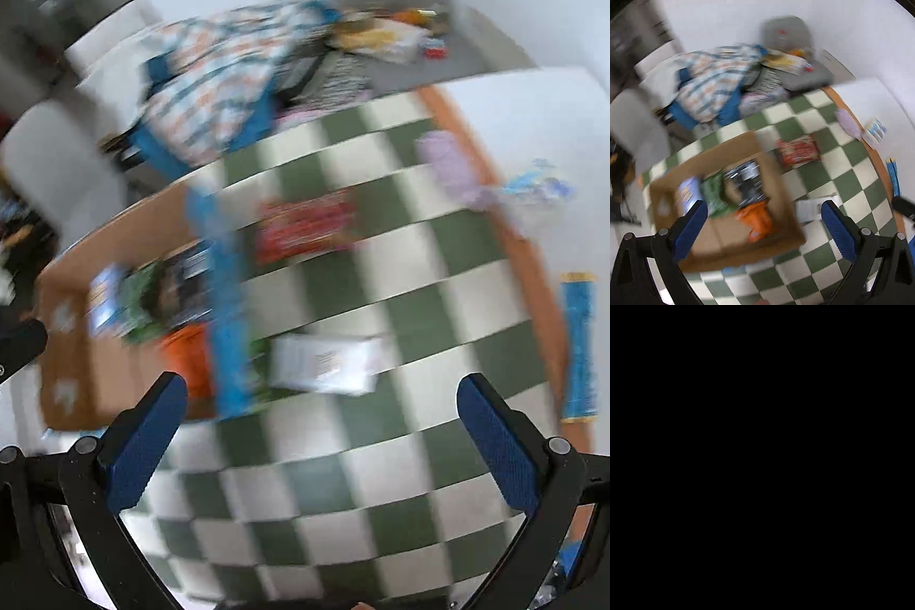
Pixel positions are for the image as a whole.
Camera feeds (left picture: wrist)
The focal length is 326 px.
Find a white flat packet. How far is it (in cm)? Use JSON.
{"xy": [324, 362], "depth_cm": 35.1}
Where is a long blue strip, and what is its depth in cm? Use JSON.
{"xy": [224, 304], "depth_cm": 29.1}
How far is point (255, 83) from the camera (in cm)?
78.1
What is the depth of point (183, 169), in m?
1.039
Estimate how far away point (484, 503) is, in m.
0.272
